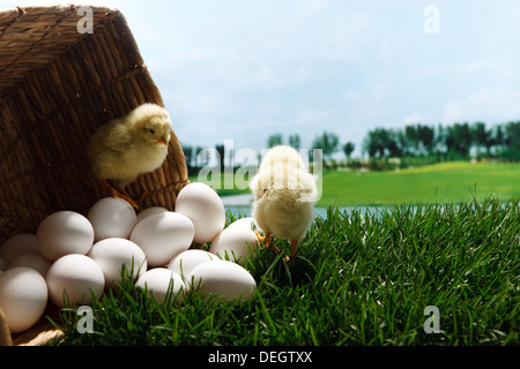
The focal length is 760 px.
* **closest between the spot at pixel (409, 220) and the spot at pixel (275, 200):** spot at pixel (275, 200)
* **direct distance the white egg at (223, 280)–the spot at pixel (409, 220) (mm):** 284
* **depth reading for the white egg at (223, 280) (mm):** 629
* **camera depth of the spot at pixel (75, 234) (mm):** 668
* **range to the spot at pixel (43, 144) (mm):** 768
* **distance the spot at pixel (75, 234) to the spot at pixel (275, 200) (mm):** 179
